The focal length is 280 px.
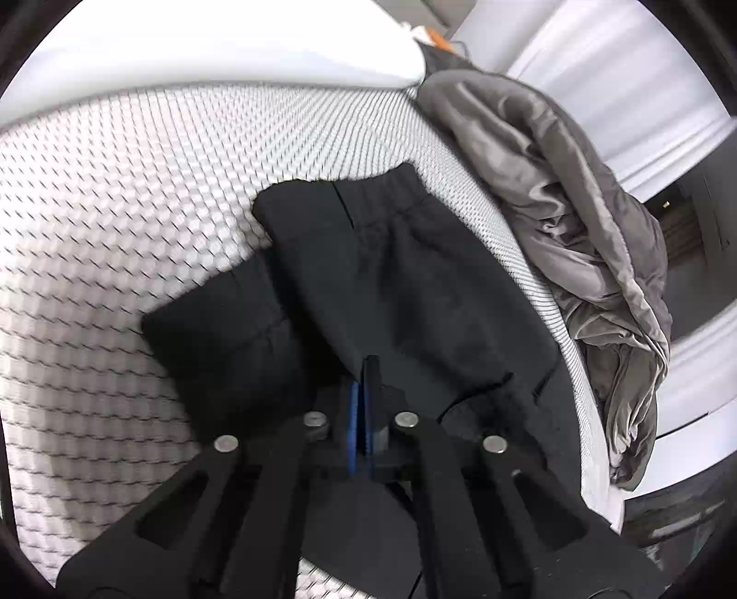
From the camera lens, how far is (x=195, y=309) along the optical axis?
0.389ft

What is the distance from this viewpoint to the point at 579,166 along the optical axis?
0.339 m

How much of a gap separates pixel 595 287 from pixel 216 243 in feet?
2.088

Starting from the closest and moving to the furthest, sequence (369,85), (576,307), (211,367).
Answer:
(211,367)
(369,85)
(576,307)

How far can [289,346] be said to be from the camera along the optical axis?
138mm

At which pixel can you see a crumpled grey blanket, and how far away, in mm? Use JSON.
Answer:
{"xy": [575, 207], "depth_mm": 396}

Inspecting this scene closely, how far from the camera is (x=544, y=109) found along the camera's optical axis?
1.112ft

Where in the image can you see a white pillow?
(207, 41)

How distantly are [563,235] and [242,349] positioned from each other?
1.870ft

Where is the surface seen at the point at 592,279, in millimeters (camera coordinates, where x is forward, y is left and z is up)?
(437, -466, 40)

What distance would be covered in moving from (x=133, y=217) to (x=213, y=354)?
8.6 cm

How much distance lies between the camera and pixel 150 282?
11.0cm

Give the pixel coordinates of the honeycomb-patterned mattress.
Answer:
(115, 207)

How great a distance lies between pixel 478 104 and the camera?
401 millimetres

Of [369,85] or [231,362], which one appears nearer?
[231,362]

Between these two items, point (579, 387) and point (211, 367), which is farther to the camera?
point (579, 387)

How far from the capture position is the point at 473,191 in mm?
468

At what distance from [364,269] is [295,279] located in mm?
54

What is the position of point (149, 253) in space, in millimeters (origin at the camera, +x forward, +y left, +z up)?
(113, 105, 23)

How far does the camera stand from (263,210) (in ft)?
0.515
